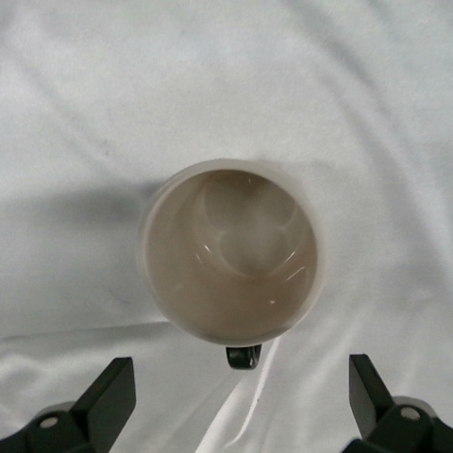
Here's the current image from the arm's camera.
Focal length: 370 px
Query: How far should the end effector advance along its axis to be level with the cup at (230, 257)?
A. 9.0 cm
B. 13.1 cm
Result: A. 9.0 cm
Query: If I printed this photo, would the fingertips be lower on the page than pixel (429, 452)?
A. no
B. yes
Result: A. no
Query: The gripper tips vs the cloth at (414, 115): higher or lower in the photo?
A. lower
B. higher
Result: A. lower
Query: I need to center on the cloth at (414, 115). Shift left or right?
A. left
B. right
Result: B. right
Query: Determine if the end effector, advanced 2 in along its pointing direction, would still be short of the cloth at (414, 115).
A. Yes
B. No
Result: A. Yes
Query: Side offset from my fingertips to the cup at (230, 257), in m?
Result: 0.013 m left.
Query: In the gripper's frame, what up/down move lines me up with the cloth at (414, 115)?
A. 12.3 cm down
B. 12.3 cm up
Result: B. 12.3 cm up
